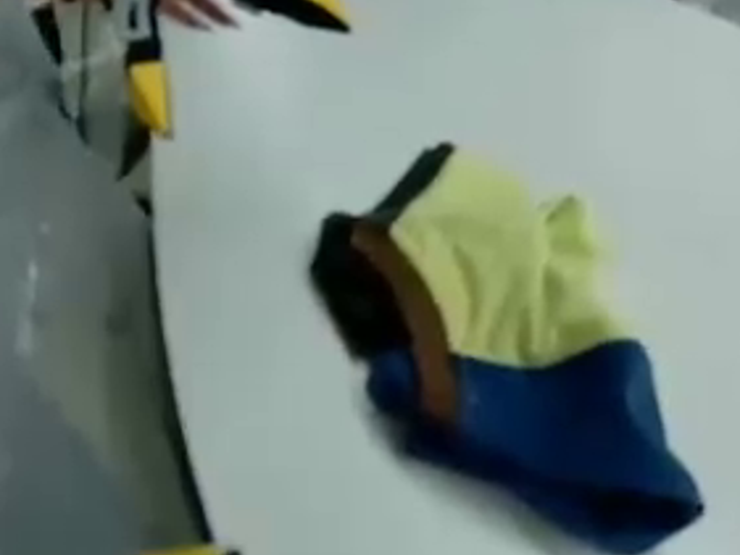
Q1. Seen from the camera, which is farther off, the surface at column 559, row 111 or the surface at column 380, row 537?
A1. The surface at column 559, row 111

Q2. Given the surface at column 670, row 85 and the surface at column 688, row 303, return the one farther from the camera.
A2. The surface at column 670, row 85

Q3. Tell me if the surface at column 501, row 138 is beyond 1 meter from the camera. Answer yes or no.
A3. No

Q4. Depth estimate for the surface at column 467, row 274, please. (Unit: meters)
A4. 0.290 meters

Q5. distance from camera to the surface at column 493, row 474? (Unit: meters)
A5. 0.233 meters

